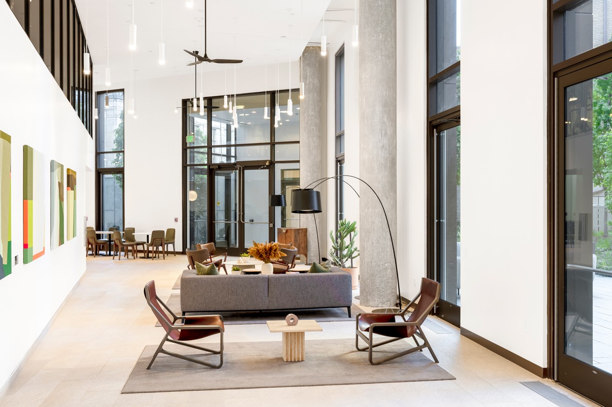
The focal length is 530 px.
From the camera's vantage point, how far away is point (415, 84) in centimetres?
805

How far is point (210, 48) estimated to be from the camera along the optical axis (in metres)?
13.2

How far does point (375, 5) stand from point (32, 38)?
16.1 ft

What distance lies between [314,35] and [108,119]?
8.19 metres

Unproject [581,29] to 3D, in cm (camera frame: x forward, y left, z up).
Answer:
(447, -227, 144)

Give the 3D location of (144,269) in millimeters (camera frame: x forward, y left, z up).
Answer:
(13243, 4047, -1657)

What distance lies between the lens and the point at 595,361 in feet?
13.9

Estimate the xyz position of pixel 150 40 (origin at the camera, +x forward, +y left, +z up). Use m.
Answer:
(12.48, 3.63, 3.80)

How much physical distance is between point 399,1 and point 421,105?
213 cm

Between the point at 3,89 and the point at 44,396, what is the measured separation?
2.60 meters

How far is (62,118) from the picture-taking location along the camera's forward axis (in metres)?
7.94

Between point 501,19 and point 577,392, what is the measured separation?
3610 millimetres

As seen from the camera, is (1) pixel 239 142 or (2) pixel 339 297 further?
(1) pixel 239 142

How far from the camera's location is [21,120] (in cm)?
513

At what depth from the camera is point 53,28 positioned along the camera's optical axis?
756 cm

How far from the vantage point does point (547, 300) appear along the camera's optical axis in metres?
4.70

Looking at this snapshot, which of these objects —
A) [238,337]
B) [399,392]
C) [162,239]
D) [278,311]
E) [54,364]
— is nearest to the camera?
[399,392]

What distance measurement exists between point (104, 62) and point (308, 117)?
5.70 metres

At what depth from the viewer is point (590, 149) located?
4314 mm

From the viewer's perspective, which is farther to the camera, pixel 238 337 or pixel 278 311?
pixel 278 311

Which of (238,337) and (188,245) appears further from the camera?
(188,245)

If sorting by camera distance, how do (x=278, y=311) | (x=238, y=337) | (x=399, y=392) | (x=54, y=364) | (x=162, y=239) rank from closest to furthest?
(x=399, y=392) → (x=54, y=364) → (x=238, y=337) → (x=278, y=311) → (x=162, y=239)

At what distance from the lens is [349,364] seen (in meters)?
5.23
